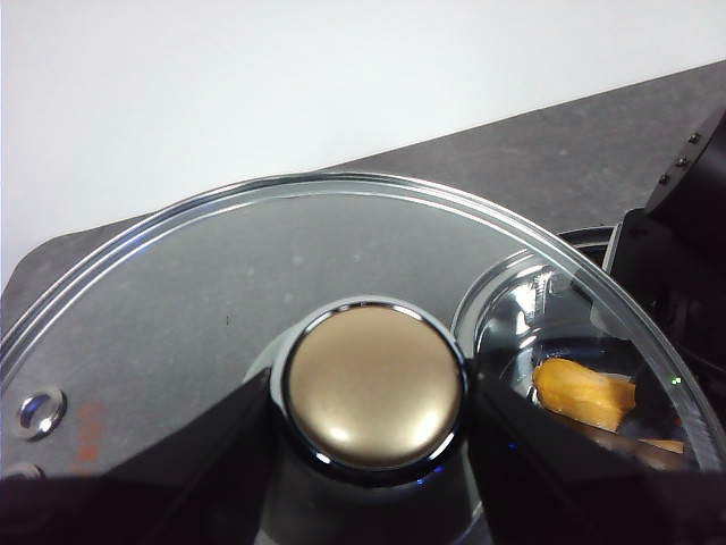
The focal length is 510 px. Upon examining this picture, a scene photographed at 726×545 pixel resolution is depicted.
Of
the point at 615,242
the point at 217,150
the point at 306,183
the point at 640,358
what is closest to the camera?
the point at 640,358

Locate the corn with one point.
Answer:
[585, 392]

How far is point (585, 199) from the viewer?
0.66 metres

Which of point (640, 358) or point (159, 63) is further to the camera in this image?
point (159, 63)

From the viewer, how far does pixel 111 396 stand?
156 mm

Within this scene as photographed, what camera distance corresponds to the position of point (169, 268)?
0.18m

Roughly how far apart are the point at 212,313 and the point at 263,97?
0.66 meters

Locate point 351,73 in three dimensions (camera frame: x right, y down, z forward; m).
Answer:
(-0.030, -0.295, 0.760)

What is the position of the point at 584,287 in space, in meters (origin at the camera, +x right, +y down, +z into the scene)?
(0.074, 0.005, 0.180)

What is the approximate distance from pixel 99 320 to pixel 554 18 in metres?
0.79

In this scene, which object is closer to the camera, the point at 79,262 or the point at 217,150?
the point at 79,262

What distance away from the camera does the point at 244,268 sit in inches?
7.21

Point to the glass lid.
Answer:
(203, 295)

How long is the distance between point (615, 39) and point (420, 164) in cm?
35.1

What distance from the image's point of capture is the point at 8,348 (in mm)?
157

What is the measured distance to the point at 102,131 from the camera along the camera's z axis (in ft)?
2.47

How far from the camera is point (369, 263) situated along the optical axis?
7.47 inches

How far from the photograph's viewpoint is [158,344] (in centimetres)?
16.6
